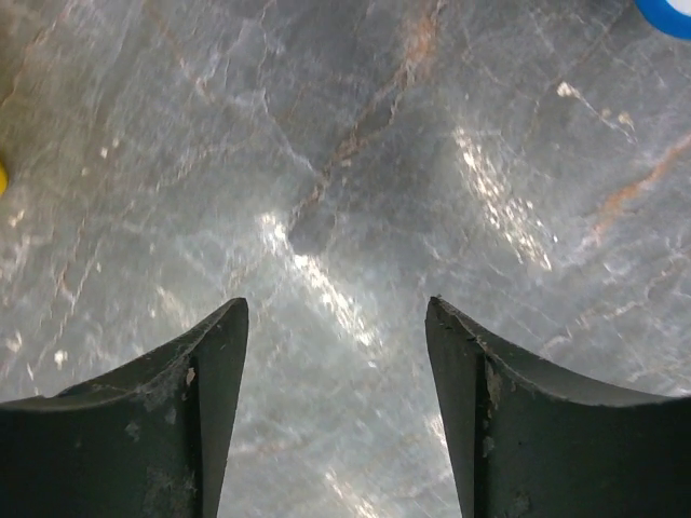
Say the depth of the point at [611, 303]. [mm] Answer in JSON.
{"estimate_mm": 183}
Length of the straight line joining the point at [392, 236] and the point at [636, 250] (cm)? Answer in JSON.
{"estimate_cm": 10.1}
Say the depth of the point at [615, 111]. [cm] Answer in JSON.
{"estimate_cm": 15.4}
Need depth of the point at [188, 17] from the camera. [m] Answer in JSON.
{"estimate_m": 0.155}
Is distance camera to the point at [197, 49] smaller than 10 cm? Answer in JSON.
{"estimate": false}
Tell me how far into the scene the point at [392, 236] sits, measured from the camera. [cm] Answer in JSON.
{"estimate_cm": 18.0}
